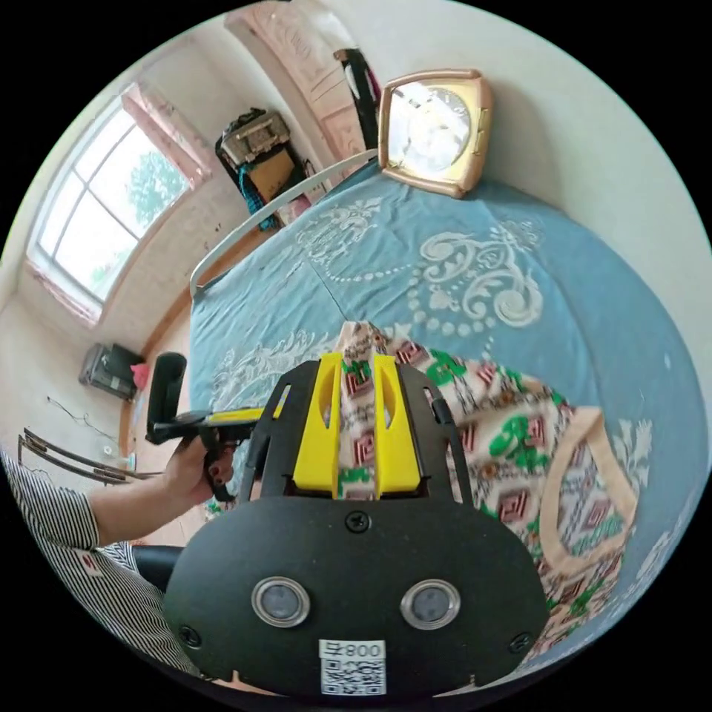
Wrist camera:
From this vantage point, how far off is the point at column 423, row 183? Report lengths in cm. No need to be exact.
42 cm
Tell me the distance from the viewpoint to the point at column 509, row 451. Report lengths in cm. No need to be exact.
18 cm
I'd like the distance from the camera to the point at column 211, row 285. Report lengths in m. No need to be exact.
0.62 m
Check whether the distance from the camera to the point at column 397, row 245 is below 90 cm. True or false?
true
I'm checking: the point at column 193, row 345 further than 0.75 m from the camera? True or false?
false
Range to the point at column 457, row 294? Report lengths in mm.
283 mm
